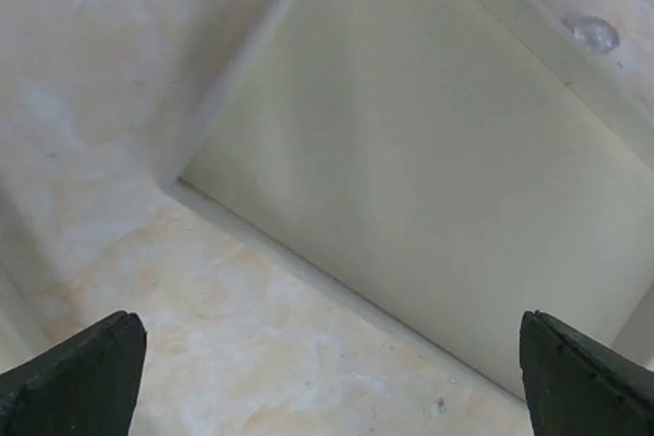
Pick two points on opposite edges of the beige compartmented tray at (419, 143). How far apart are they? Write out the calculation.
Physical size ≈ 13.1 cm
Edge pixels: (372, 304), (565, 30)
Size in the image = √((565 - 372)² + (304 - 30)²) = 335 px
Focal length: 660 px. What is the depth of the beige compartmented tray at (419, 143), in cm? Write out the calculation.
Distance = focal length · physical size / size in the image = 660 · 13.1 / 335 = 25.8 cm
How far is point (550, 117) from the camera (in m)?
0.28
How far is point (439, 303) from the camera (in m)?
0.29
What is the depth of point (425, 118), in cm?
26.6
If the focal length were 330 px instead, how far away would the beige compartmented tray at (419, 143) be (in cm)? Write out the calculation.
Distance = focal length · physical size / size in the image = 330 · 13.1 / 335 = 12.9 cm
